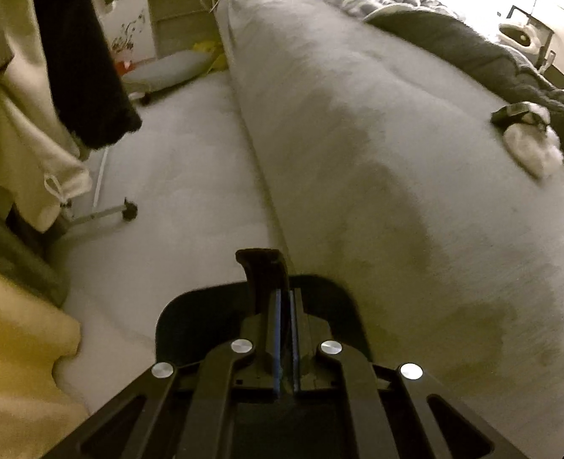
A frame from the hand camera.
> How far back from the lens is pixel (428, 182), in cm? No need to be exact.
18 cm.
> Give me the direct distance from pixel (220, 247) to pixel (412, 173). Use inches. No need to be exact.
20 in.
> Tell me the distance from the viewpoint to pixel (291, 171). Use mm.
409 mm.
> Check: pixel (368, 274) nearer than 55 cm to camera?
Yes.
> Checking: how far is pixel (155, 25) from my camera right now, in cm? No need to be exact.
103 cm.
